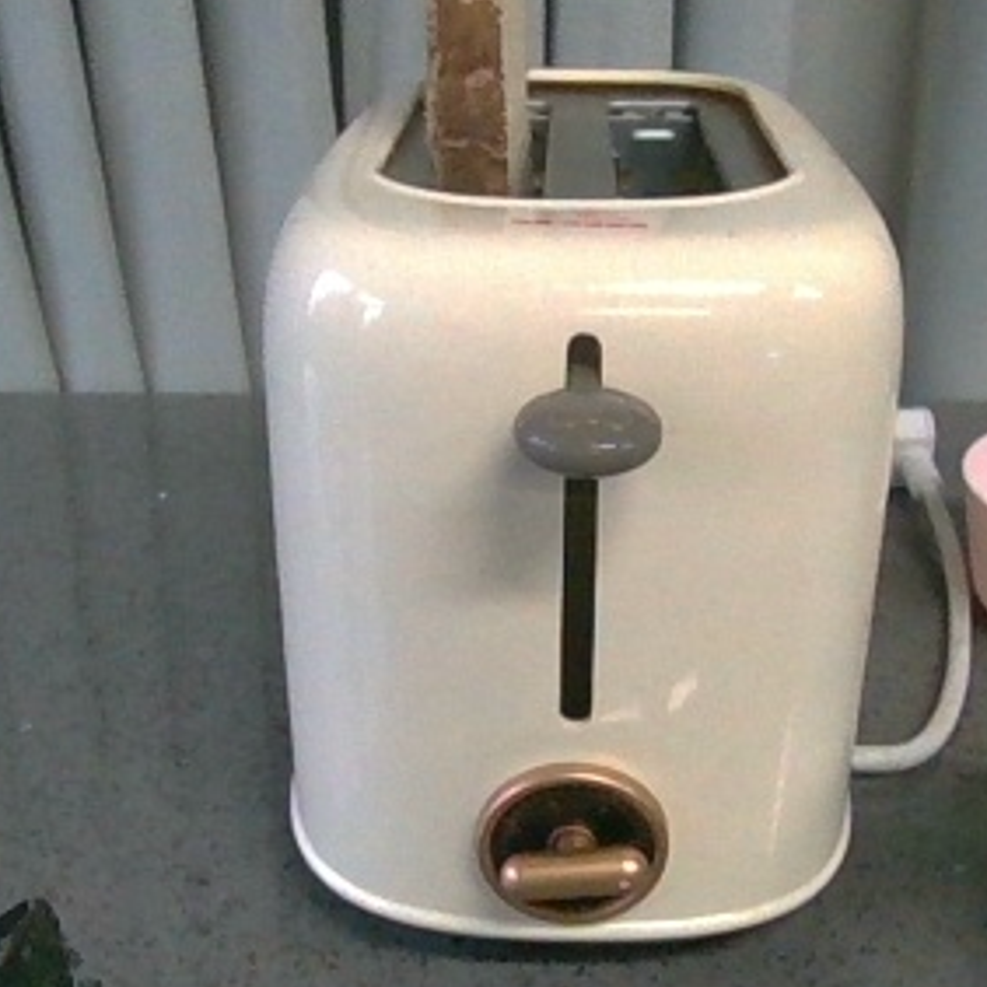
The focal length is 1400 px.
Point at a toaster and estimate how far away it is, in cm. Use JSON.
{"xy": [582, 414], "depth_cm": 22.8}
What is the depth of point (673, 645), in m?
0.270
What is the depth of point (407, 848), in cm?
29.7
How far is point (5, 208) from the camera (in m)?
0.604
